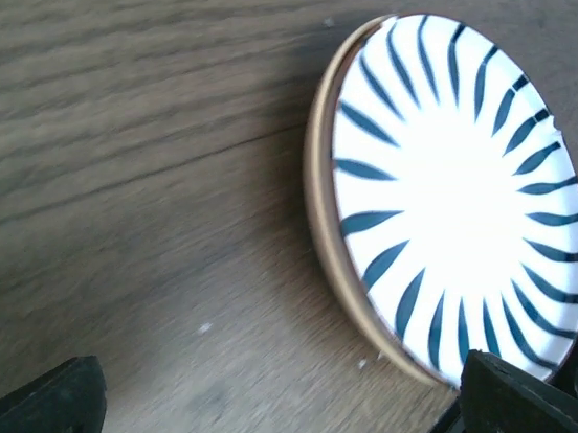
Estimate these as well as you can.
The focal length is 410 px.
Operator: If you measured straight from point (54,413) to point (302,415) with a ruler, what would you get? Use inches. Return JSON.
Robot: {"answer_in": 5.0}
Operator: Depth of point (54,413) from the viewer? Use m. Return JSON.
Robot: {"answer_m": 0.073}
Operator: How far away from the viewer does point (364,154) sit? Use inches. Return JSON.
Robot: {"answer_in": 7.6}
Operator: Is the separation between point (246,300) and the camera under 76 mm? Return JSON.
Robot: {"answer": false}
